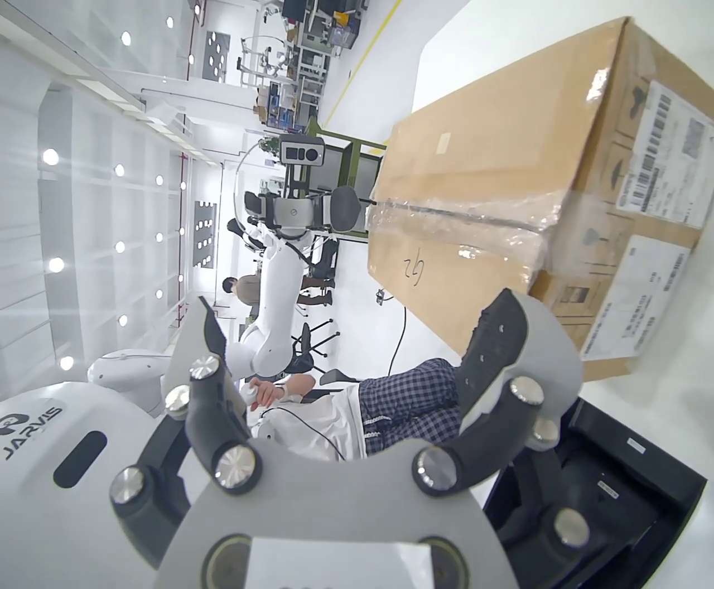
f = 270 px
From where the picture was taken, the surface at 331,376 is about 115.8 centimeters away.
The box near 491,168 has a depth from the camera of 20.6 centimeters.
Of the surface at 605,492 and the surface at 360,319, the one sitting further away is the surface at 360,319.
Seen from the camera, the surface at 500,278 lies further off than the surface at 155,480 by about 13.2 centimeters.
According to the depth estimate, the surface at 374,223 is 43.8 centimeters from the camera.
